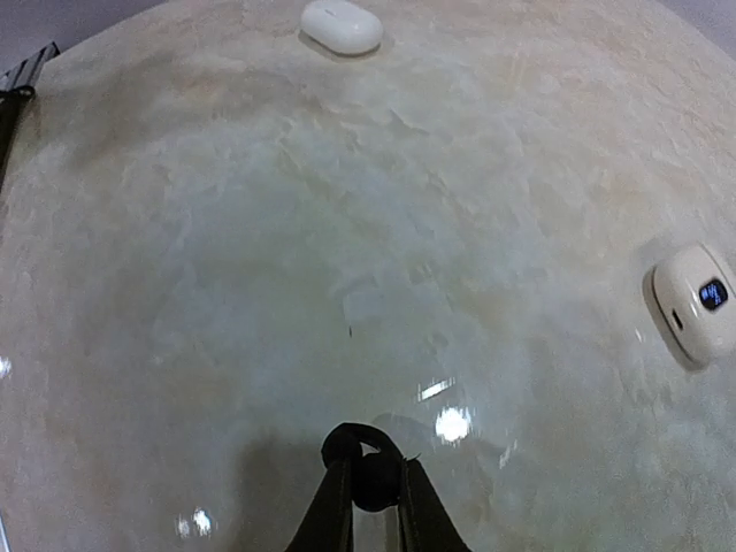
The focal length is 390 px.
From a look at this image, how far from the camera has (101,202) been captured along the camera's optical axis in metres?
0.178

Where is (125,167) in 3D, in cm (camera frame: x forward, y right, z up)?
(18.9, -13.9, 6.1)

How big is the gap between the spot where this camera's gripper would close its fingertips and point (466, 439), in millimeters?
45

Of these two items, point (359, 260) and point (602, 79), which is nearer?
point (359, 260)

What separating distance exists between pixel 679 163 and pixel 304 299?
231mm

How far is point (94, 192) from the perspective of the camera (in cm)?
18.1

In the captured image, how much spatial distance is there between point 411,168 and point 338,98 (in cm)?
6.6

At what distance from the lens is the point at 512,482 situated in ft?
0.381

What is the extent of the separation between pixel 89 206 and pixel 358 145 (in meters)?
0.152

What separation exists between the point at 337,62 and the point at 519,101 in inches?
4.47

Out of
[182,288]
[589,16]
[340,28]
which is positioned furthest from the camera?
[589,16]

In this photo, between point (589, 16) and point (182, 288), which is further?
point (589, 16)

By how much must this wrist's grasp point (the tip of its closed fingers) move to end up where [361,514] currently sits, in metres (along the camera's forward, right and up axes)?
(0.020, -0.004, -0.027)

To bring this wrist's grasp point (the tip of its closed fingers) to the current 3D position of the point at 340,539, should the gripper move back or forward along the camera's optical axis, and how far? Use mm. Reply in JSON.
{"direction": "back", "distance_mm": 33}

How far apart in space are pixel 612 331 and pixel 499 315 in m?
0.051

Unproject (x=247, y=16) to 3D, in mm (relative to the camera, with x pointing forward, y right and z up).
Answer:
(264, -100, 212)

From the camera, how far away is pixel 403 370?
0.447 feet

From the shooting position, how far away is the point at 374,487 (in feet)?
0.290

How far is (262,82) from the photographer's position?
21.5 centimetres

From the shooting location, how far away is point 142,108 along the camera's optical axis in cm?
21.4

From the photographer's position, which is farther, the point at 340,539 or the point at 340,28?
the point at 340,28

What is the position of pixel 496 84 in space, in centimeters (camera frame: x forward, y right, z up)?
(21.0, 7.6, 11.4)

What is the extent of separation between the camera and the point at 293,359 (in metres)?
0.139

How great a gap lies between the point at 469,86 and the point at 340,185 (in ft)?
0.347

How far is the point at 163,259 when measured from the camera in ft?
0.524

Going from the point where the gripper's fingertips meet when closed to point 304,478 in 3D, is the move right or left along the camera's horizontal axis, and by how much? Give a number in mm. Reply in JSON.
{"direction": "left", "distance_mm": 23}

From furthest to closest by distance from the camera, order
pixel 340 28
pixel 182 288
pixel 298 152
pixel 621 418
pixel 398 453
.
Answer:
pixel 340 28
pixel 298 152
pixel 182 288
pixel 621 418
pixel 398 453
